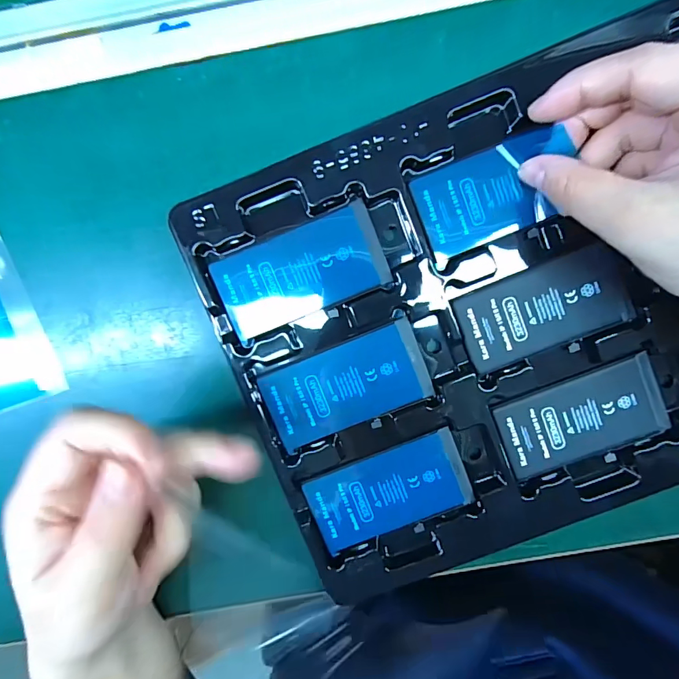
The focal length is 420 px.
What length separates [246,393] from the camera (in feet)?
0.714

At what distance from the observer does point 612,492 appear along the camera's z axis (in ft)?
0.713

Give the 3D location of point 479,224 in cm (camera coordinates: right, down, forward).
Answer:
(7.1, -5.8, 21.4)

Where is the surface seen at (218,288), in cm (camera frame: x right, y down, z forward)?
(-6.2, -2.6, 21.7)

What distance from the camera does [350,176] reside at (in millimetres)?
207

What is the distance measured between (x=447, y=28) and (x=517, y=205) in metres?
0.096

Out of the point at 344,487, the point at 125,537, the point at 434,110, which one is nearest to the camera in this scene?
the point at 125,537

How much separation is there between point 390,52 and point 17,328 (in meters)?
0.246

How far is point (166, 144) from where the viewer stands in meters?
0.225

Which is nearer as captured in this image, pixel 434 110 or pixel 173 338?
pixel 434 110

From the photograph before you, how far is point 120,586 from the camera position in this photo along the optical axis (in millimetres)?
167

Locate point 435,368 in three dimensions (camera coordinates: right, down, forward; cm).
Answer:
(5.1, 1.6, 22.3)

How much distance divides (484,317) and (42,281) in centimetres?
23.9

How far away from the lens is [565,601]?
0.212 m

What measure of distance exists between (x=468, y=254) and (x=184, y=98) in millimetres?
167

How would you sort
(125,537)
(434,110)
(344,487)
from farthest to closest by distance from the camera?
(344,487) > (434,110) > (125,537)

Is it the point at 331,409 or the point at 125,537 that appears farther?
the point at 331,409

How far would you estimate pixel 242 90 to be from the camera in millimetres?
220

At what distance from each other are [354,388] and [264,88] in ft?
0.529

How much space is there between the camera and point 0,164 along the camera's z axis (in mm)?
225

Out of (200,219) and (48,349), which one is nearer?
(200,219)

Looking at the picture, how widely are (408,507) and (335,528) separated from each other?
4.1cm

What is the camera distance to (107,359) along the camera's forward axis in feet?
0.768
